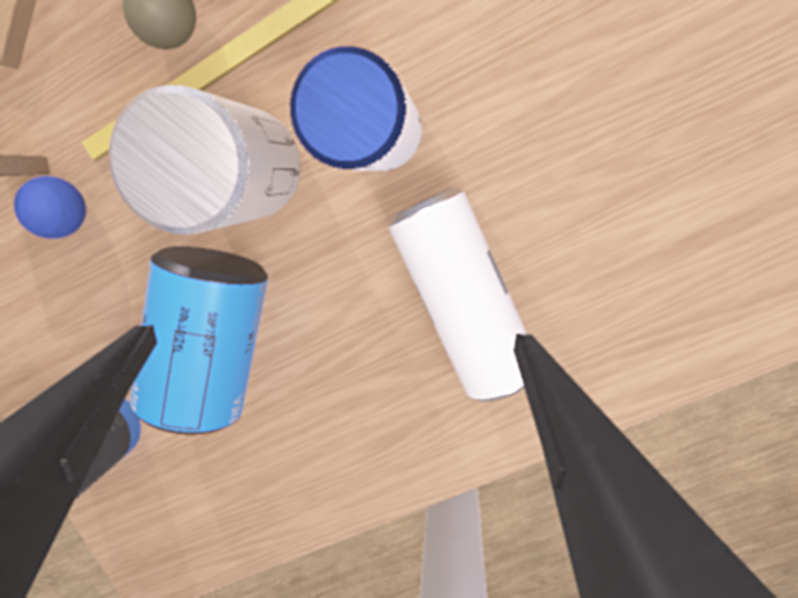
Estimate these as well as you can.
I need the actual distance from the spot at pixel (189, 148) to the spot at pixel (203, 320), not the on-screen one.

0.108 metres

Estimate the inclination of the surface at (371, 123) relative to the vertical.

90°

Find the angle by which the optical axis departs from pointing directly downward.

14°

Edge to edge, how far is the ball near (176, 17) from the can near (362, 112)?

0.106 metres

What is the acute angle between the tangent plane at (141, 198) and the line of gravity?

89°

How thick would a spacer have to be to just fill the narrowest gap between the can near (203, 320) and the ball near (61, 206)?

0.066 metres

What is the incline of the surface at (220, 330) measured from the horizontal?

40°

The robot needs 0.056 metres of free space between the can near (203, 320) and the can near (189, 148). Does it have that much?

nope

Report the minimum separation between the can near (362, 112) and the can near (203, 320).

0.092 metres

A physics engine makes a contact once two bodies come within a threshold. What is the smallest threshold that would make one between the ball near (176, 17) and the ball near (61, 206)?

0.109 metres

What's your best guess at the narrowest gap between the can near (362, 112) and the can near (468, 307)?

0.027 metres

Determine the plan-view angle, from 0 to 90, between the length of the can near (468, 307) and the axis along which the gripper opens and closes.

63°

